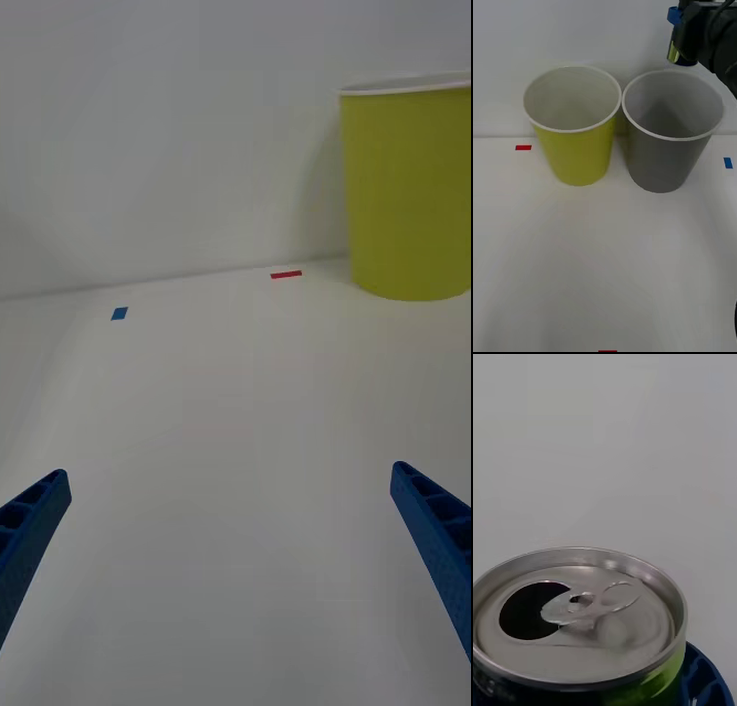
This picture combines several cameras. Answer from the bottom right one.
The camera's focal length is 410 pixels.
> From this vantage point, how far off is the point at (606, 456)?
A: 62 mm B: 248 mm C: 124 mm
B: 248 mm
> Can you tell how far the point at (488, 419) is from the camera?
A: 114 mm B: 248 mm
B: 248 mm
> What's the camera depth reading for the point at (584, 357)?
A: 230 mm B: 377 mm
A: 230 mm
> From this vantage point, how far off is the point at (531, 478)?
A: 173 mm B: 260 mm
B: 260 mm
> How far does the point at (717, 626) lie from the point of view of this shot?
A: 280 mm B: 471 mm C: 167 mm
A: 280 mm
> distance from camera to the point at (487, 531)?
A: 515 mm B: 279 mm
B: 279 mm
